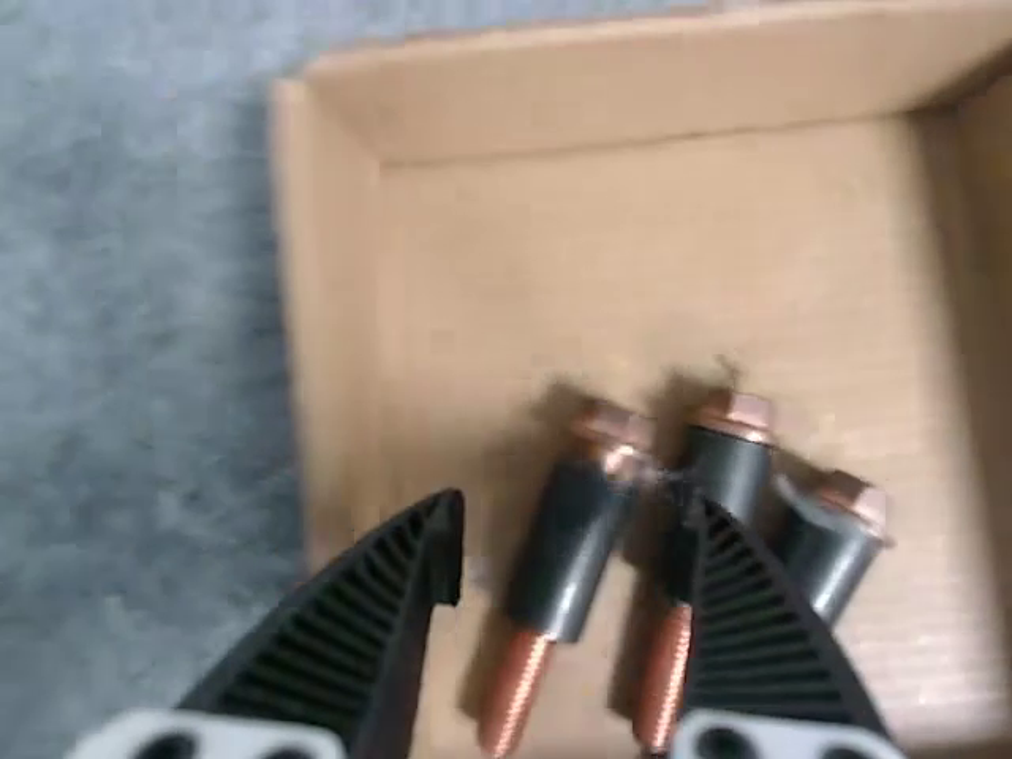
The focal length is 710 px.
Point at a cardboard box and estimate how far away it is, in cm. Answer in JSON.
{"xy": [528, 214], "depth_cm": 16.5}
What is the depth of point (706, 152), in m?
0.166
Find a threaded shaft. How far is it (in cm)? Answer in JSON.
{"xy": [528, 649], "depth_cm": 14.7}
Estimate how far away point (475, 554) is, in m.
0.157
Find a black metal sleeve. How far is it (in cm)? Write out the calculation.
Pixel: (585, 506)
Opposite edges: (535, 628), (600, 467)
Size in the image = sqrt((600 - 535)**2 + (628 - 467)**2) = 174 px
Physical size ~ 3.4 cm
Distance = focal length * physical size / size in the image = 710 * 3.4 / 174 = 13.9 cm
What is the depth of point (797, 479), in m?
0.158
